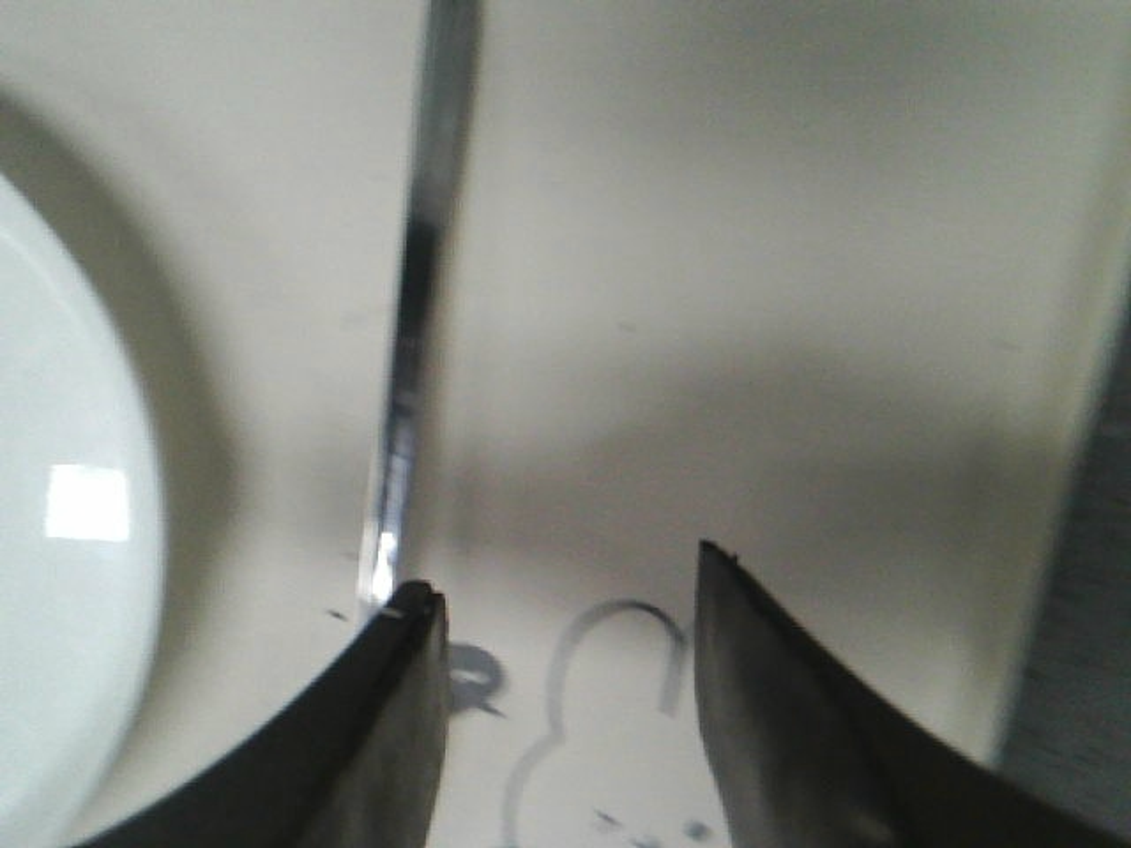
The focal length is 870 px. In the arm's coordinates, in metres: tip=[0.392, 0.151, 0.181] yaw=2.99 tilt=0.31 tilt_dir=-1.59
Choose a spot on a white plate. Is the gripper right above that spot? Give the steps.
White plate: at (80, 493)
Where the gripper would land: (591, 547)
Offset right in the image ≈ -0.099 m
Offset up in the image ≈ 0.014 m
Image right, in the arm's axes = (cos(yaw), sin(yaw)) = (cos(2.99), sin(2.99)) = (-0.989, 0.151)
Image up, in the arm's axes = (-sin(yaw), cos(yaw)) = (-0.151, -0.989)
Move = offset right · image right + offset up · image up = -0.099 · (-0.989, 0.151) + 0.014 · (-0.151, -0.989) = (0.096, -0.029) m
Target = tip + move = (0.392, 0.151) + (0.096, -0.029) = (0.488, 0.122) m
Length of the move = √(0.096² + (-0.029)²) = 0.100 m
Lined up (within 0.02 m)? 0.100 ≥ 0.02, so no
